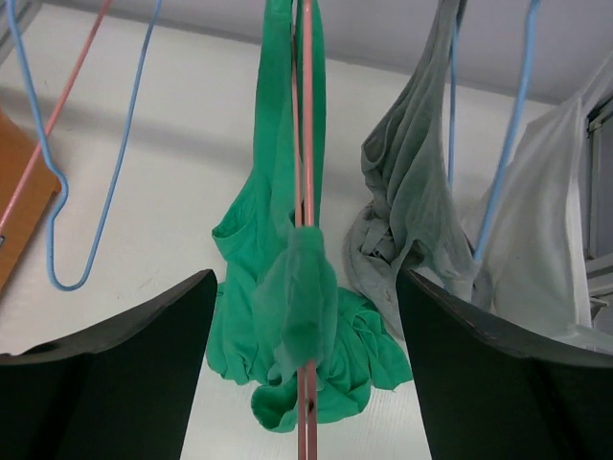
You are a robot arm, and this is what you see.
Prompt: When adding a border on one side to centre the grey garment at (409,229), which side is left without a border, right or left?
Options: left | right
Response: left

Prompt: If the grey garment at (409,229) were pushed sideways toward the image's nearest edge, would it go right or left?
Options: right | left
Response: right

